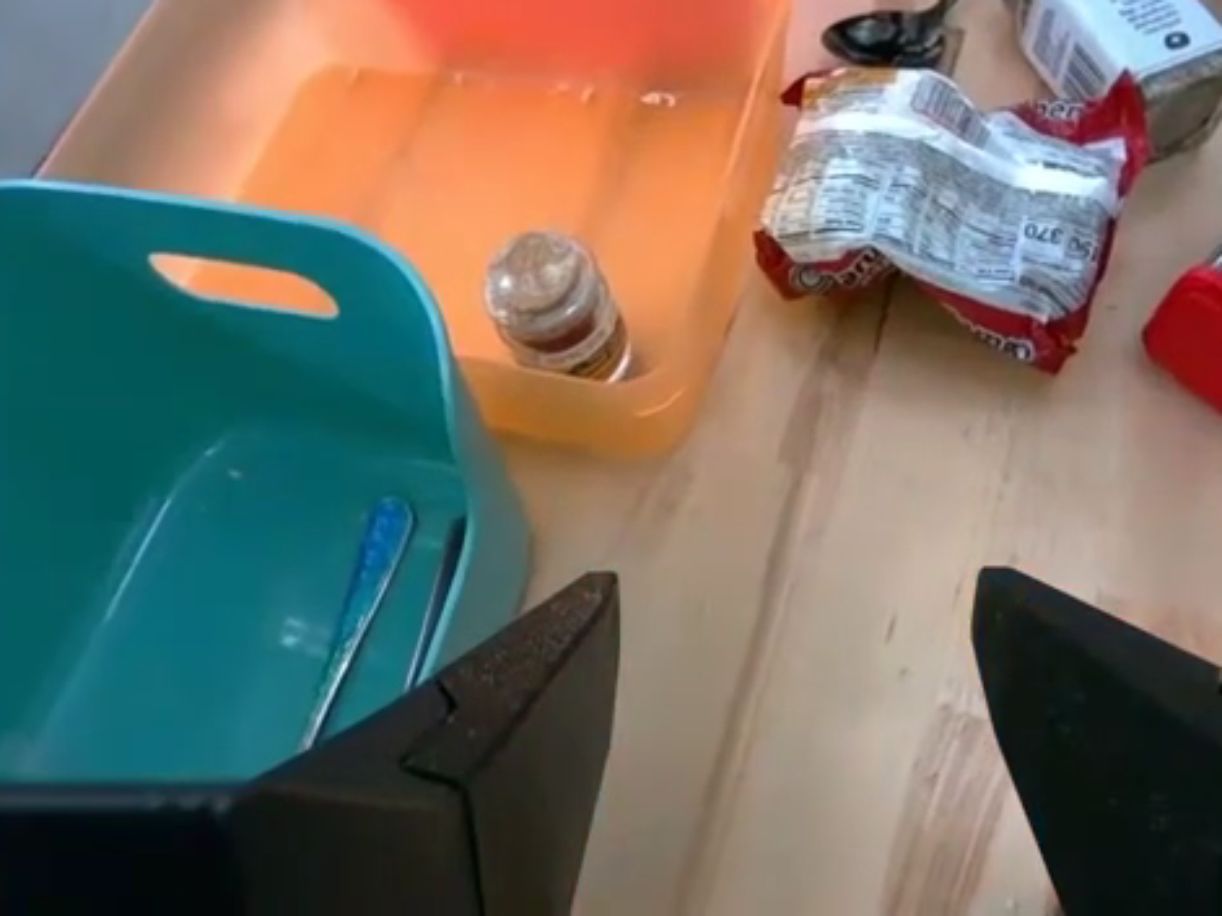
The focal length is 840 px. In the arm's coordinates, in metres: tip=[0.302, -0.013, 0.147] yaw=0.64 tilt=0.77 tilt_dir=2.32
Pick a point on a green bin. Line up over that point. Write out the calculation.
Green bin: pixel (120, 504)
Spot straight below the gripper: (813, 732)
Gap right in the image ≈ -0.252 m
Gap up in the image ≈ 0.083 m
Image right, in the arm's axes = (cos(yaw), sin(yaw)) = (cos(0.64), sin(0.64)) = (0.802, 0.597)
Image up, in the arm's axes = (-sin(yaw), cos(yaw)) = (-0.597, 0.802)
Move = gap right * image right + gap up * image up = -0.252 * (0.802, 0.597) + 0.083 * (-0.597, 0.802) = (-0.252, -0.084) m
Goal = tip + move = (0.302, -0.013) + (-0.252, -0.084) = (0.050, -0.097) m
Distance to move = sqrt((-0.252)^2 + (-0.084)^2) = 0.266 m
Already lined up (within 0.02 m)? 0.266 >= 0.02, so no
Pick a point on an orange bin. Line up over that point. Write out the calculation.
Orange bin: pixel (509, 164)
Spot straight below the gripper: (813, 732)
Gap right in the image ≈ -0.121 m
Gap up in the image ≈ 0.238 m
Image right, in the arm's axes = (cos(yaw), sin(yaw)) = (cos(0.64), sin(0.64)) = (0.802, 0.597)
Image up, in the arm's axes = (-sin(yaw), cos(yaw)) = (-0.597, 0.802)
Move = gap right * image right + gap up * image up = -0.121 * (0.802, 0.597) + 0.238 * (-0.597, 0.802) = (-0.239, 0.119) m
Goal = tip + move = (0.302, -0.013) + (-0.239, 0.119) = (0.063, 0.106) m
Distance to move = sqrt((-0.239)^2 + 0.119^2) = 0.267 m
Already lined up (within 0.02 m)? 0.267 >= 0.02, so no
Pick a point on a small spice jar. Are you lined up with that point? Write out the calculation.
Small spice jar: pixel (553, 302)
Spot straight below the gripper: (813, 732)
Gap right in the image ≈ -0.076 m
Gap up in the image ≈ 0.126 m
Image right, in the arm's axes = (cos(yaw), sin(yaw)) = (cos(0.64), sin(0.64)) = (0.802, 0.597)
Image up, in the arm's axes = (-sin(yaw), cos(yaw)) = (-0.597, 0.802)
Move = gap right * image right + gap up * image up = -0.076 * (0.802, 0.597) + 0.126 * (-0.597, 0.802) = (-0.136, 0.056) m
Goal = tip + move = (0.302, -0.013) + (-0.136, 0.056) = (0.166, 0.043) m
Distance to move = sqrt((-0.136)^2 + 0.056^2) = 0.147 m
Lined up (within 0.02 m)? 0.147 >= 0.02, so no
